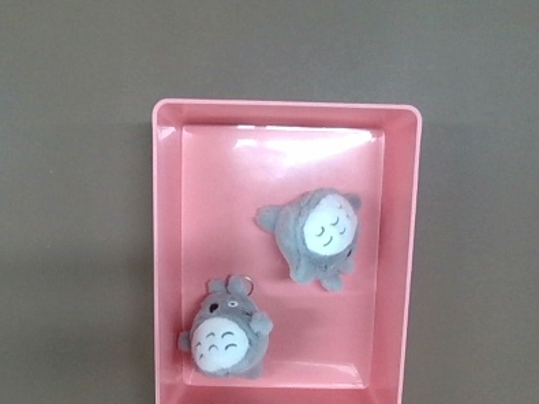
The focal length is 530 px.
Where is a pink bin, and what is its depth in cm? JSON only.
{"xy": [229, 160], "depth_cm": 57.4}
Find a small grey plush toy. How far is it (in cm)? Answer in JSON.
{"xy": [314, 228], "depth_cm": 51.1}
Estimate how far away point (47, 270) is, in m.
0.596
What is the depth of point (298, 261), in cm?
51.8
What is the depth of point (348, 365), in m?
0.614
